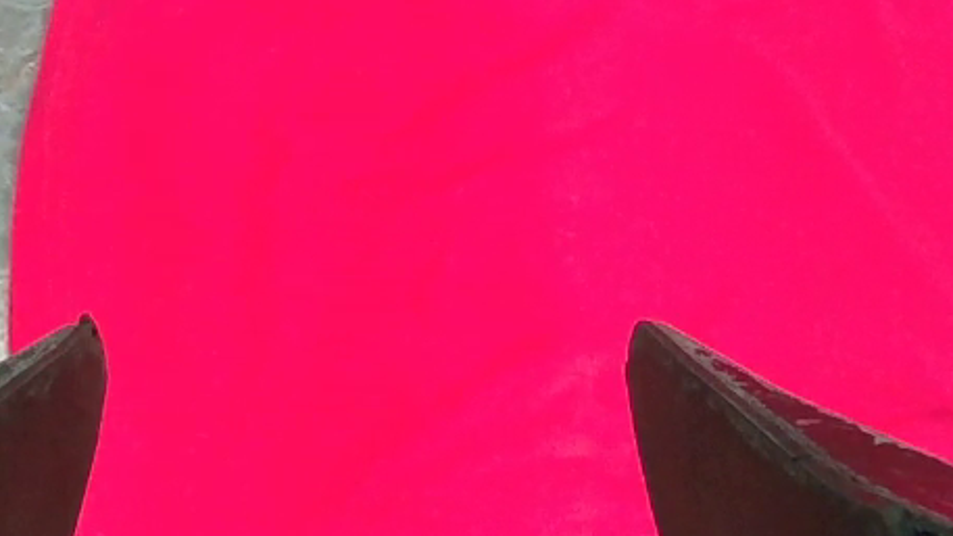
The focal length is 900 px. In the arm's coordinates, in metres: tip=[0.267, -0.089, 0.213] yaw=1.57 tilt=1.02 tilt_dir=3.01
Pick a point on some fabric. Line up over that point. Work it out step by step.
Fabric: at (580, 32)
Going straight down, the gripper lands at: (263, 346)
Offset right in the image ≈ 0.133 m
Offset up in the image ≈ 0.132 m
Image right, in the arm's axes = (cos(yaw), sin(yaw)) = (cos(1.57), sin(1.57)) = (0.001, 1.000)
Image up, in the arm's axes = (-sin(yaw), cos(yaw)) = (-1.000, 0.001)
Move = offset right × image right + offset up × image up = 0.133 × (0.001, 1.000) + 0.132 × (-1.000, 0.001) = (-0.132, 0.133) m
Target = tip + move = (0.267, -0.089) + (-0.132, 0.133) = (0.135, 0.044) m
Length of the move = √((-0.132)² + 0.133²) = 0.187 m
Lined up before moving (within 0.02 m)? 0.187 ≥ 0.02, so no
